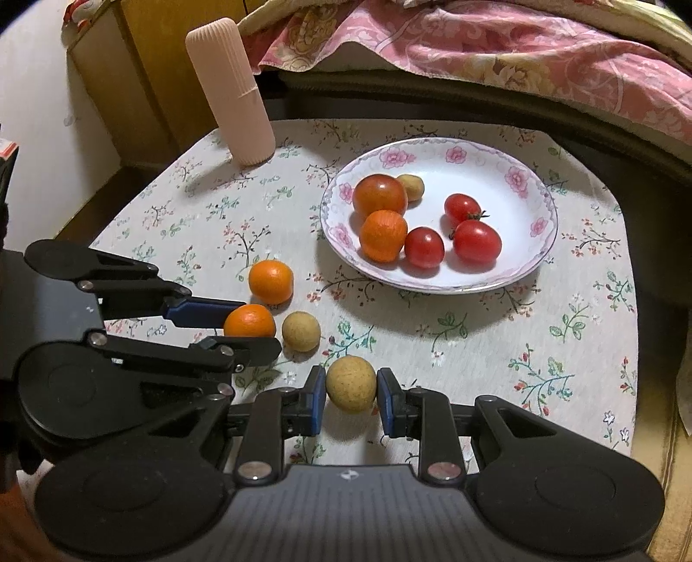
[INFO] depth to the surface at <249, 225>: 11.4 inches
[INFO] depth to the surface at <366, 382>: 5.2 inches
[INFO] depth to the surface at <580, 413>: 5.7 inches
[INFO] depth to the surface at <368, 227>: 8.2 inches
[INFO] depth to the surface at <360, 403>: 5.2 inches
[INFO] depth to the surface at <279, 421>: 3.0 inches
